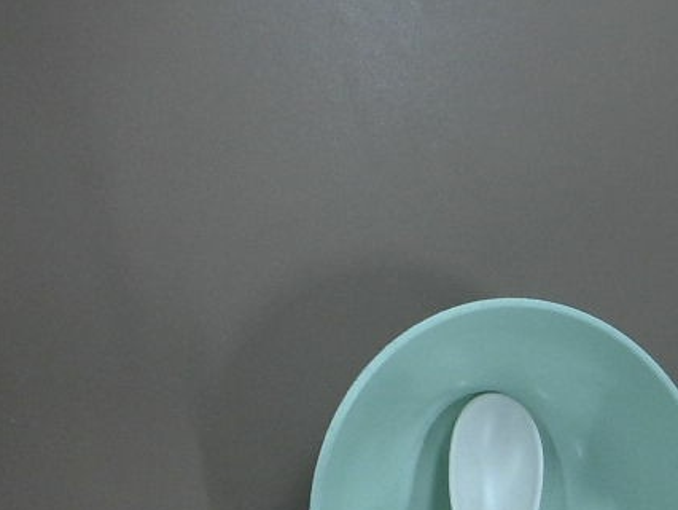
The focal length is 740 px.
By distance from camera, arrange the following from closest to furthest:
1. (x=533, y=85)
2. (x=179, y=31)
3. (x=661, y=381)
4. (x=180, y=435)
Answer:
(x=661, y=381), (x=180, y=435), (x=179, y=31), (x=533, y=85)

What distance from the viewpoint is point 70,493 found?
25.4 centimetres

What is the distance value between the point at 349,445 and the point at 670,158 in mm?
201

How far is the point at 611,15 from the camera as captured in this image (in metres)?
0.337

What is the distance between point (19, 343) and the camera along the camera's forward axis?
0.263 m

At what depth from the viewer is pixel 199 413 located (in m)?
0.267

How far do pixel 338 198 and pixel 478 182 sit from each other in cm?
6.0

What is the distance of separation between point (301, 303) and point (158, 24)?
125mm

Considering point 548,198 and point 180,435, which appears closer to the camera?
point 180,435

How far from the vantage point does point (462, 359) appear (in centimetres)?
25.8

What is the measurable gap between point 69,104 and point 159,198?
0.050 m

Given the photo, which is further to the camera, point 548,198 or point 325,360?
point 548,198

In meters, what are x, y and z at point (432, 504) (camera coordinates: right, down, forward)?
(0.034, 0.091, 0.268)

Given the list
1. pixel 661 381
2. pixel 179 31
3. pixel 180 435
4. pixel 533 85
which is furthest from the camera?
pixel 533 85

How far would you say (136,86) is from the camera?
291mm

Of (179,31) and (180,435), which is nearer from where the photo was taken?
(180,435)

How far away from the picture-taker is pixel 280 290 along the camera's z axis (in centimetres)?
28.2

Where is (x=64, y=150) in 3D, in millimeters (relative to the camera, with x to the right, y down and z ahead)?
(-102, -39, 281)

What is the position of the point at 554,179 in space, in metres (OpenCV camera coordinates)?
(0.092, -0.032, 0.312)

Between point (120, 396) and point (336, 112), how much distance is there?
0.450 ft

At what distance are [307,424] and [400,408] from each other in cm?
3.6

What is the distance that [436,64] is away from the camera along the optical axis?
0.315 meters

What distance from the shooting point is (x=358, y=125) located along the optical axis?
0.303 meters
